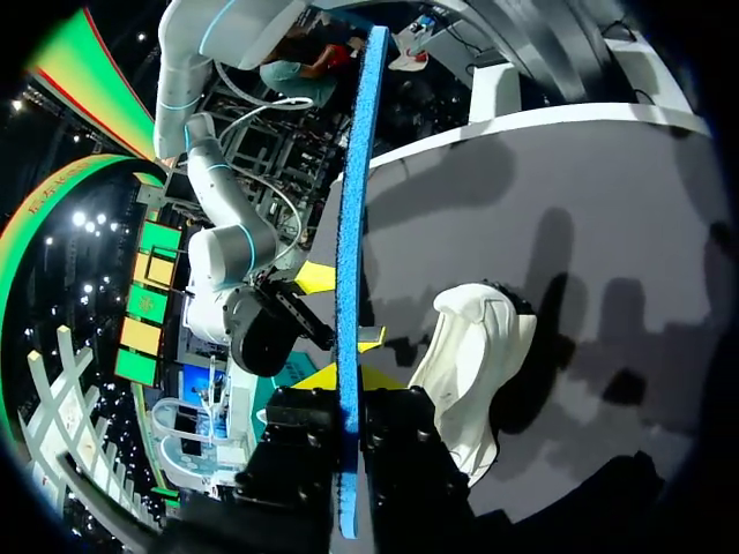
**Guess how far the surface at (211, 392) is from the lens. (in millimeters) Digits only.**
4801

**Work out how far the surface at (477, 462) is from the camera's viewpoint. (in millimeters) Digits only.**
193

**If I'm looking through this camera, how far away is the surface at (535, 331), in millimeters? Digits only.**
222

**which one is more distant the surface at (188, 344) or the surface at (426, 326)**
surface at (188, 344)

